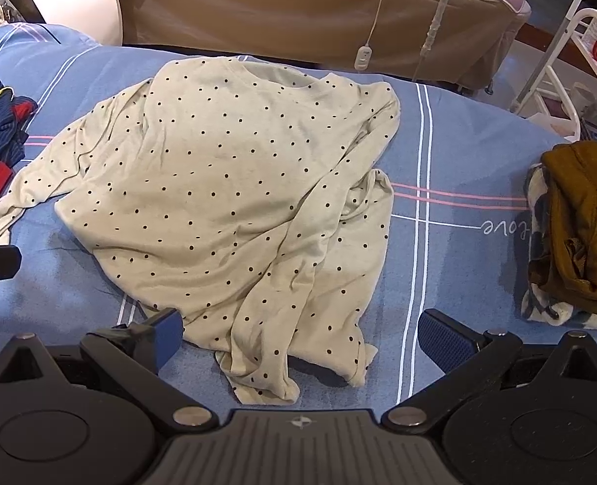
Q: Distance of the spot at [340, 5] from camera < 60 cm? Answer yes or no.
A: No
